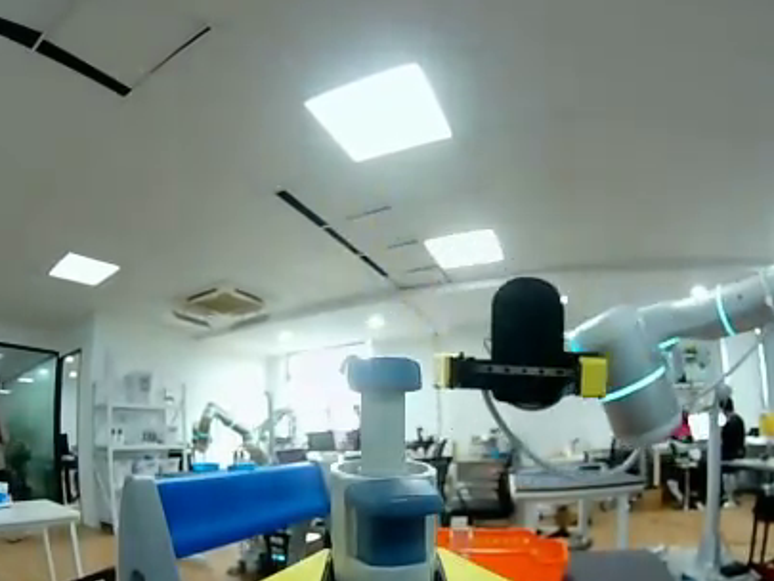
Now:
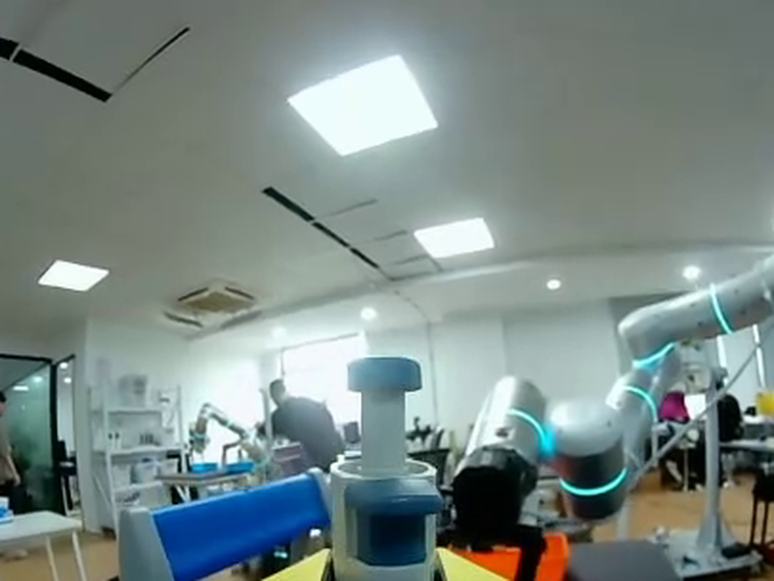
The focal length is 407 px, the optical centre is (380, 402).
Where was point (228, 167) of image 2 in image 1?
[242, 168]
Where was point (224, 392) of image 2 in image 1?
[229, 393]
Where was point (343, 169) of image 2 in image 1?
[356, 175]
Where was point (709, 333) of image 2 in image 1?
[712, 334]
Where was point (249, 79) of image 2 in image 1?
[267, 81]
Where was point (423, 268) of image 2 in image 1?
[432, 278]
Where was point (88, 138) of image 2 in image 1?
[106, 132]
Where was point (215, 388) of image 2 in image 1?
[219, 389]
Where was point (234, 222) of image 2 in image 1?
[246, 224]
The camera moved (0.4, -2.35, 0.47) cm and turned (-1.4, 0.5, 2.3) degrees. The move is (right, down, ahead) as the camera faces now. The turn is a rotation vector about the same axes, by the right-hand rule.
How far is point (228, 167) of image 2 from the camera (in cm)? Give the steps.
In image 1: (242, 168)
Lens distortion: too large to triangulate
Estimated depth ~ 202.1 cm
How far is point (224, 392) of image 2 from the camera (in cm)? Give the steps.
In image 1: (229, 393)
Lens distortion: too large to triangulate
Estimated depth ~ 568.8 cm
